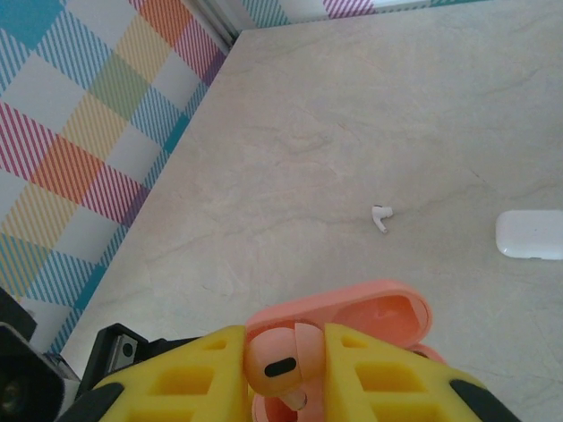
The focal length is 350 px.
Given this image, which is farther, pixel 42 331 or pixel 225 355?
pixel 42 331

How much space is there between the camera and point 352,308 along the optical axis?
104 millimetres

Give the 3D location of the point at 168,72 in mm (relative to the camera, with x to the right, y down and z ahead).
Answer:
(-225, -276, 697)

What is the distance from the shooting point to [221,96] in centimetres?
66.9

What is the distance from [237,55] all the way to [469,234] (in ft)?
1.831

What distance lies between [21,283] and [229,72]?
52.3 centimetres

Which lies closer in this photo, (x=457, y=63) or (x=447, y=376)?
(x=447, y=376)

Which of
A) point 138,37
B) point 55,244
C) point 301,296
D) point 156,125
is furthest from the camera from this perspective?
point 156,125

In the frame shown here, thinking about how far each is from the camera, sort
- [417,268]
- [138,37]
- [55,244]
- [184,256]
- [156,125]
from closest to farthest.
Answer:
[417,268] → [184,256] → [55,244] → [138,37] → [156,125]

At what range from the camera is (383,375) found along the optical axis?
7.1 centimetres

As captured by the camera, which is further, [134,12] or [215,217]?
[134,12]

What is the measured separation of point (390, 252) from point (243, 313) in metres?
0.195

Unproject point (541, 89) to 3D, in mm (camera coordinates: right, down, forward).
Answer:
(279, -130, 377)

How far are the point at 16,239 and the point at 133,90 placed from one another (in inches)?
12.64

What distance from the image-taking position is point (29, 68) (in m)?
0.517

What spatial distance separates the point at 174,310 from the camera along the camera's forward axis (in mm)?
500

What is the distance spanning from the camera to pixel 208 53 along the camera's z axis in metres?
0.762

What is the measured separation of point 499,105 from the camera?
0.392 meters

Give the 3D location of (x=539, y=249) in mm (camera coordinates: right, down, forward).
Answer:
(223, 34, 303)

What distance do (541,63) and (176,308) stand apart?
543 mm

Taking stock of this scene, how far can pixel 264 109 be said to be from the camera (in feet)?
1.934

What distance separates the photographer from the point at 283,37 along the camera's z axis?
65.0 centimetres

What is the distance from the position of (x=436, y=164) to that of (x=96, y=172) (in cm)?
55.5
